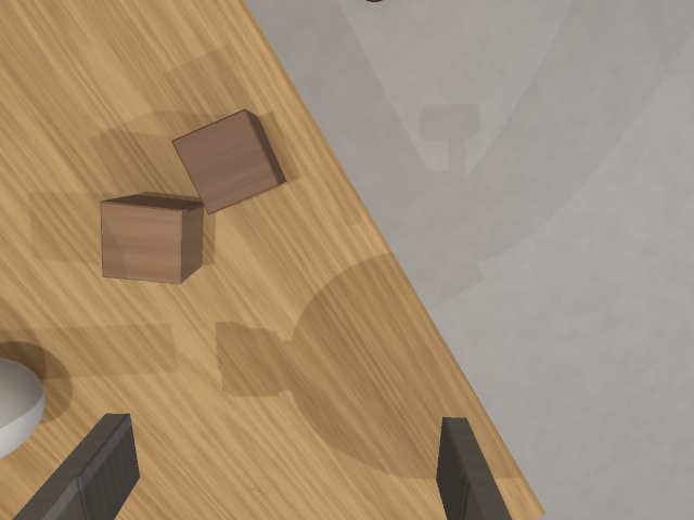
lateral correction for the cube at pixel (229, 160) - left
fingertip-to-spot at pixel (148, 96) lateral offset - left: 6 cm
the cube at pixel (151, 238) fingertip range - 8 cm
